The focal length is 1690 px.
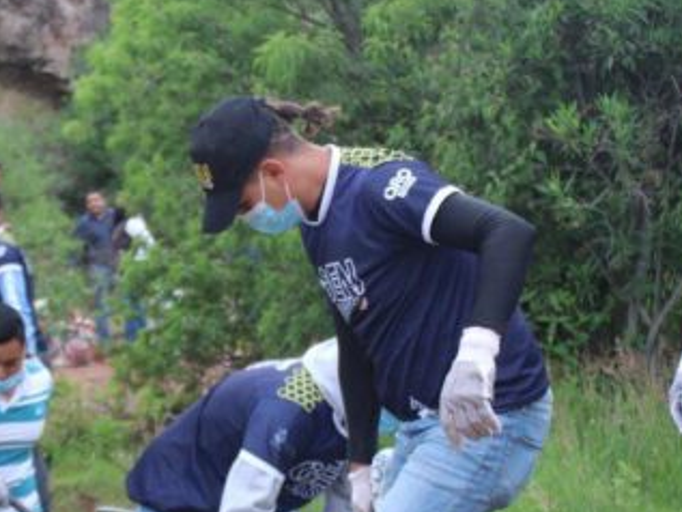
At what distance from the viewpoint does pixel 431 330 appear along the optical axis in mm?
4320

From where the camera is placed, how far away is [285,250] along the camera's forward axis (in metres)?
10.4

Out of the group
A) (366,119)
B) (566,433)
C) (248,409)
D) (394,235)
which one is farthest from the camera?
(366,119)

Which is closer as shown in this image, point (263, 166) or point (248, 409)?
point (263, 166)

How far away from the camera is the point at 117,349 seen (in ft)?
37.7

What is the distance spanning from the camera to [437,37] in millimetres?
10453

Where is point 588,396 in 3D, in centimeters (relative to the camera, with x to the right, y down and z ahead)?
(131, 75, 903)

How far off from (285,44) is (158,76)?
4.88 feet

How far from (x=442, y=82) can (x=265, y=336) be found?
1.92 m

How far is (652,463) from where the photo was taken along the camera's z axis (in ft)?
26.8

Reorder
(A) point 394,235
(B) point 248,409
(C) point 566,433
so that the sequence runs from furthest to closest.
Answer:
(C) point 566,433 → (B) point 248,409 → (A) point 394,235

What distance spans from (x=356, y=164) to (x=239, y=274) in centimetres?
661

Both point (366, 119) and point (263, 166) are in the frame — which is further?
point (366, 119)

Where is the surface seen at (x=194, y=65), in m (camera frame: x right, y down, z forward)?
(-0.97, -1.25, 11.24)

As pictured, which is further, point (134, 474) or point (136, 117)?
point (136, 117)

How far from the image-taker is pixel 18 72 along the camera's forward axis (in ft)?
83.1

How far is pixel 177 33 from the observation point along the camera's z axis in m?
11.5

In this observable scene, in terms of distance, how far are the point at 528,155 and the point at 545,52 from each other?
585 mm

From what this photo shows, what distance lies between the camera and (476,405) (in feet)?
12.5

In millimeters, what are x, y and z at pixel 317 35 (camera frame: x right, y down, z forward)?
(-155, -1412, 10981)

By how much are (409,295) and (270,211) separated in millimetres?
454

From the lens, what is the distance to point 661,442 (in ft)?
27.1

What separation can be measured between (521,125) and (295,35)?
1.78 m
